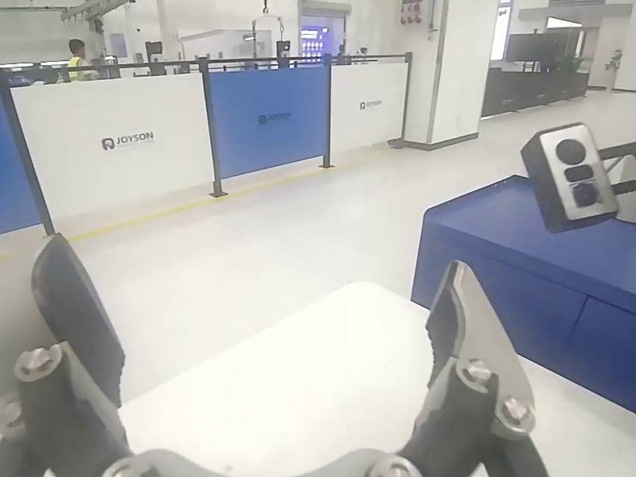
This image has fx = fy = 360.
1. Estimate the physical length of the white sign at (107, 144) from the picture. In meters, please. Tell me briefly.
Along its longest axis, the white sign at (107, 144) measures 1.38 metres.
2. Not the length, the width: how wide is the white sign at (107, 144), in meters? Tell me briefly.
In reality, the white sign at (107, 144) is 0.96 metres wide.
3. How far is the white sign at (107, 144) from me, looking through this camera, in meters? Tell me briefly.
The white sign at (107, 144) lies at roughly 2.79 metres from the camera.
